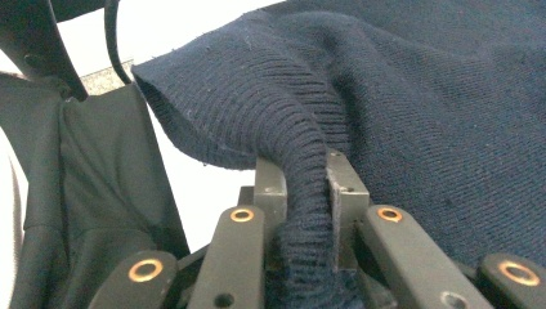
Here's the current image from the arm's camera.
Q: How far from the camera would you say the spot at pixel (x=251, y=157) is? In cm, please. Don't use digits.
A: ten centimetres
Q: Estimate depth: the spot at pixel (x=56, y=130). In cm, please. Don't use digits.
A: twenty-nine centimetres
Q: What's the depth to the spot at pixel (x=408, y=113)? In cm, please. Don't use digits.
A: thirteen centimetres
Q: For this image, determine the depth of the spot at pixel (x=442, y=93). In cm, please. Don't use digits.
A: sixteen centimetres
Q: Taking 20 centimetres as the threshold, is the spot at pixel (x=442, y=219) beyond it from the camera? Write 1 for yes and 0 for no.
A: 0
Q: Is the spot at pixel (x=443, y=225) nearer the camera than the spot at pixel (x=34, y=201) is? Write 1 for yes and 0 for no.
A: 1
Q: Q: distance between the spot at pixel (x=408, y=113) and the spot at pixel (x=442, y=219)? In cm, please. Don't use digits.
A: five centimetres
